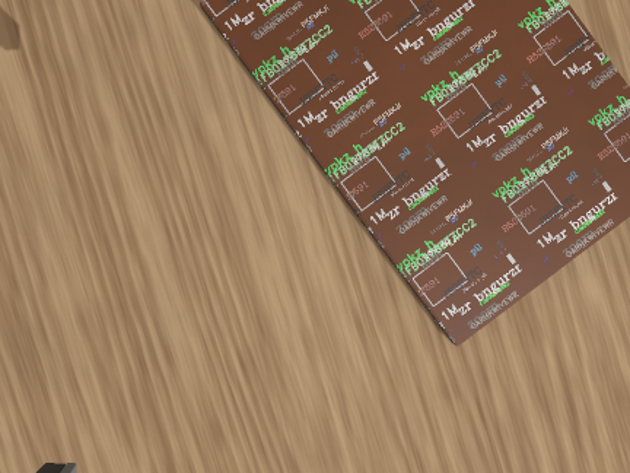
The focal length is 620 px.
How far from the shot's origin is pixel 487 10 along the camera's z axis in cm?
35.9

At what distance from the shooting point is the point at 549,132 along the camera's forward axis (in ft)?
1.209

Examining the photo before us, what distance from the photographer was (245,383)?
1.225 ft

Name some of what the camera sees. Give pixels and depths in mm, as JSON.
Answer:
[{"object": "book", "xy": [445, 86], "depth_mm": 360}]

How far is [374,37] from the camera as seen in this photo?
35.4 cm

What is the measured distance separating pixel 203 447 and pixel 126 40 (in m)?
0.248

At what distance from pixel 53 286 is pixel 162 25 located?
168 millimetres

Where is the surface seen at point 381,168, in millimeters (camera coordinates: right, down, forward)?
(38, -40, 360)

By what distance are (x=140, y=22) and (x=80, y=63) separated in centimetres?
4.3

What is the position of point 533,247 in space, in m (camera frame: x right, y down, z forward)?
(0.126, 0.006, 0.373)

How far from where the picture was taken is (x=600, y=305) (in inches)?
15.45

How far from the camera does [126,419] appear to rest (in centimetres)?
36.8

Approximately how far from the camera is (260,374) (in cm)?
37.4

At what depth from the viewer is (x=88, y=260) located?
0.358 metres
